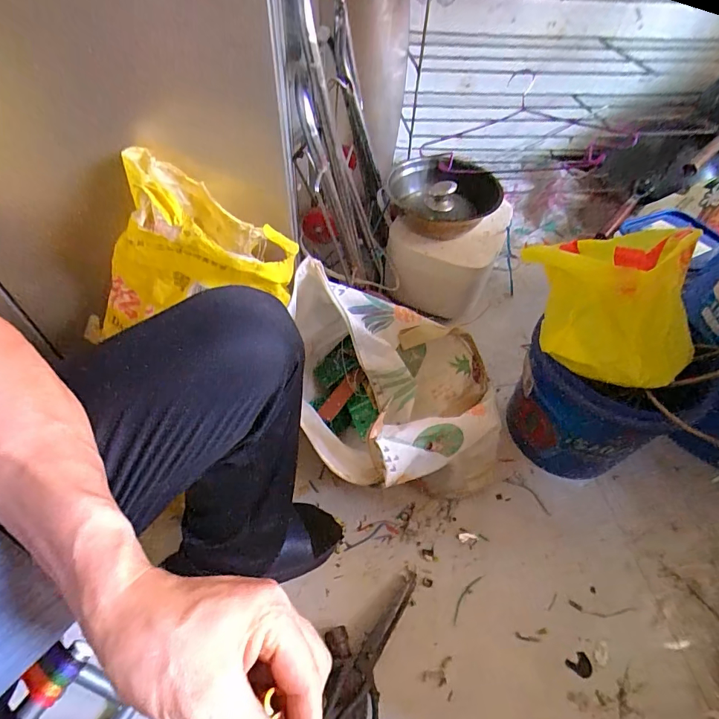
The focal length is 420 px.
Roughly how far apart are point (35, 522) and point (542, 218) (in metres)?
1.33

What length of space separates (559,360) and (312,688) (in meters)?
0.52

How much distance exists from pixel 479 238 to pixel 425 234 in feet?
0.43

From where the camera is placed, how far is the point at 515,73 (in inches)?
36.86

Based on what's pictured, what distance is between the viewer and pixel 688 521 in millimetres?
721

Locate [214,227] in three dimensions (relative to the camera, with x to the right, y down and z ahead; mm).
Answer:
(-208, -189, 610)

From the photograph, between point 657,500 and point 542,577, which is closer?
point 542,577

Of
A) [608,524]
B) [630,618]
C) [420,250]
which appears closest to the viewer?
[630,618]

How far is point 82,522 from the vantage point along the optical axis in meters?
0.24

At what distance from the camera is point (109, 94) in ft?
2.31

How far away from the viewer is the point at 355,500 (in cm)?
74.1

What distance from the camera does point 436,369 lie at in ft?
2.33

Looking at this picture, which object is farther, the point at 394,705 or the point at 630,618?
the point at 630,618

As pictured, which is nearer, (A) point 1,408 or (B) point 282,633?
(B) point 282,633

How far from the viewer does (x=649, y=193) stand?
1112 mm

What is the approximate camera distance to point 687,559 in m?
0.68

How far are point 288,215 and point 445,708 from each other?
0.83m

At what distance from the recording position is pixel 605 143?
1.15 m

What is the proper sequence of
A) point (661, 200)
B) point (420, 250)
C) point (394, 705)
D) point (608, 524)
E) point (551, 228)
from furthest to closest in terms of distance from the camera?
point (551, 228)
point (661, 200)
point (420, 250)
point (608, 524)
point (394, 705)

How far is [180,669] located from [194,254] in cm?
42.0

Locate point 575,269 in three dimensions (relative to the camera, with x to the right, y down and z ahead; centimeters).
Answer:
(29.6, -12.3, 57.3)

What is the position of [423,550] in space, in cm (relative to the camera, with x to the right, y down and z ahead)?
(10.7, 31.7, 69.6)

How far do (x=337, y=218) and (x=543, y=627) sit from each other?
757 millimetres
